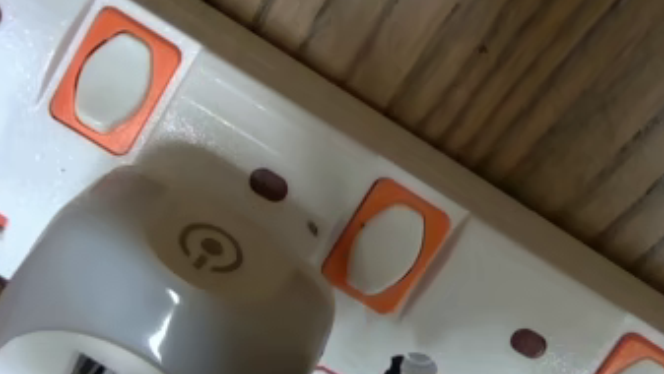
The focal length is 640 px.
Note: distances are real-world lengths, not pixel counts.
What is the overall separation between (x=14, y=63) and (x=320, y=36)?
53 millimetres

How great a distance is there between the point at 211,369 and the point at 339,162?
41mm

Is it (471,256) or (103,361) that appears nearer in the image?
(103,361)

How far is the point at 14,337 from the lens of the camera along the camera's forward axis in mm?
91

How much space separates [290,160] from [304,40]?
0.027 m

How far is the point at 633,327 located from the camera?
0.368ft

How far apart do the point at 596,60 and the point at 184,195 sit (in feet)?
0.246

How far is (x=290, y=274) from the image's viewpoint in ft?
0.318

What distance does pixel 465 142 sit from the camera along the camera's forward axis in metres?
0.124

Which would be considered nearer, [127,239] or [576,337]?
[127,239]

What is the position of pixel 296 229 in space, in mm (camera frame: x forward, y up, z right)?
(112, -7, -6)

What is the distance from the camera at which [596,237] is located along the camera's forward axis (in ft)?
0.417

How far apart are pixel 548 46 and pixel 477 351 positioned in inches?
2.26

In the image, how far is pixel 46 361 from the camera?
9.2 centimetres

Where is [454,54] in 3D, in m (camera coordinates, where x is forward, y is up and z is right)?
(0.117, 0.025, 0.023)

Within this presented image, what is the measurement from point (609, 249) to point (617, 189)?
14 mm

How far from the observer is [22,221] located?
126mm

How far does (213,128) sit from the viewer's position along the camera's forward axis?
11.0cm

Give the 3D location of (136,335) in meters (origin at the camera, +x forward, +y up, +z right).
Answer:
(0.086, -0.019, -0.025)

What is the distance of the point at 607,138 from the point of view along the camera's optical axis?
117mm
